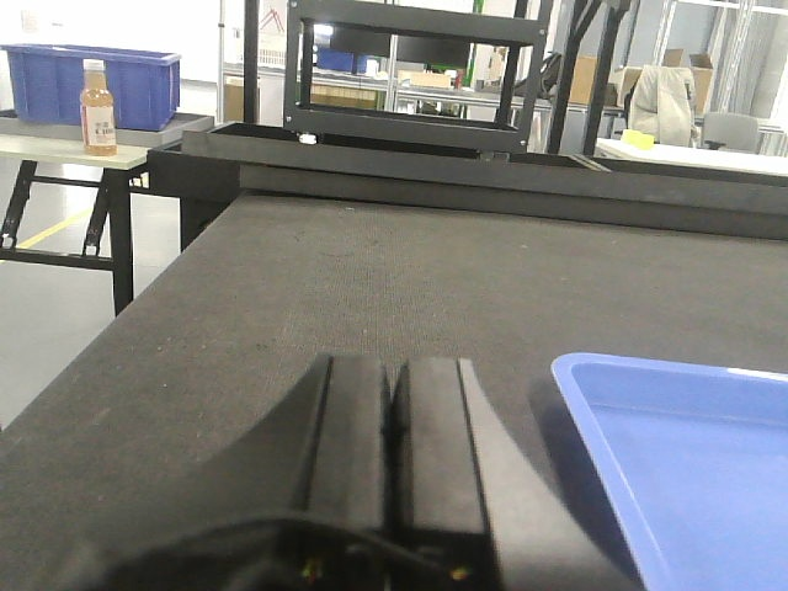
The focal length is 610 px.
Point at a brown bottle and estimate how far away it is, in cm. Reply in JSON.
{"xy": [96, 99], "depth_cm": 118.6}
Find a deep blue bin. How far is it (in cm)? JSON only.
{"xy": [143, 79], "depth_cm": 131.4}
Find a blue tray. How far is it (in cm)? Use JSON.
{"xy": [685, 440], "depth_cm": 41.0}
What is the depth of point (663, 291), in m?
0.675
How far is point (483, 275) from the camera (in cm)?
66.9
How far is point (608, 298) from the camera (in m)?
0.641
